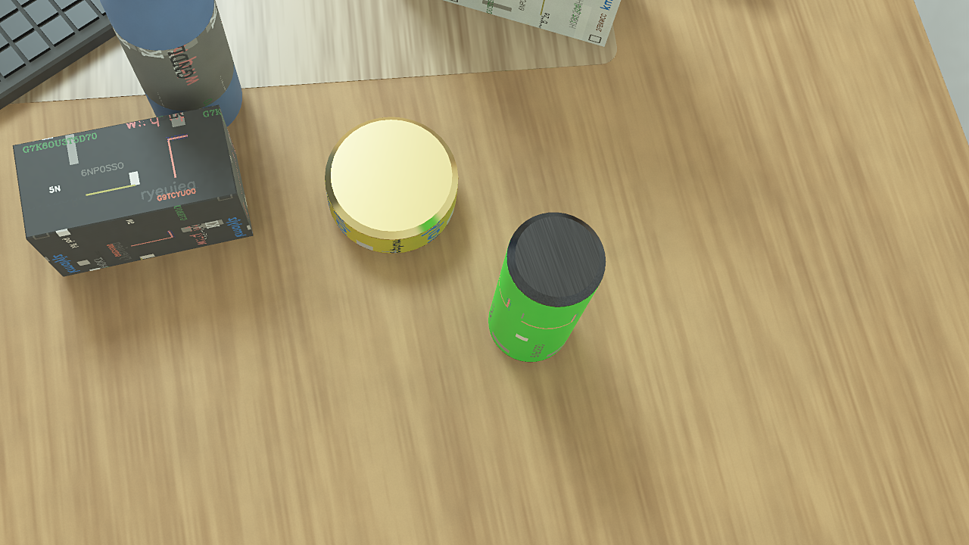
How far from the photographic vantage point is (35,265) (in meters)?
0.674

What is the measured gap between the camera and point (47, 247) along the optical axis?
2.044 ft

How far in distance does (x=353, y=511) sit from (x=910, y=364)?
0.373 meters

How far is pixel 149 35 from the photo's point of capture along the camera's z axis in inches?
22.96

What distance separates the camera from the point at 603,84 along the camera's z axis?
744 mm

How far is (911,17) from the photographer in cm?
78.1

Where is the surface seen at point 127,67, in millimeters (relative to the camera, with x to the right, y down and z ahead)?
(-243, -139, 720)

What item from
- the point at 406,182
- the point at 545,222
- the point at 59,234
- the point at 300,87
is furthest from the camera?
the point at 300,87

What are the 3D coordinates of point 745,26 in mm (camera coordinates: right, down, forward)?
(189, -179, 768)

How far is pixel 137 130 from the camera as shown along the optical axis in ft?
2.068

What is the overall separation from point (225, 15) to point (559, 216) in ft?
1.039

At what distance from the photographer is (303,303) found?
679mm

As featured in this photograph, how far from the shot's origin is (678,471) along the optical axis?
0.663m

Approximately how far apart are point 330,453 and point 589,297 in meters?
0.199

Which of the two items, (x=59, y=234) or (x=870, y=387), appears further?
(x=870, y=387)

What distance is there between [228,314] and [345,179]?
0.114m

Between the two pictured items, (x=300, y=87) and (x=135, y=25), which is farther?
(x=300, y=87)

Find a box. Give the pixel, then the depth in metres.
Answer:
(132, 191), 0.618 metres
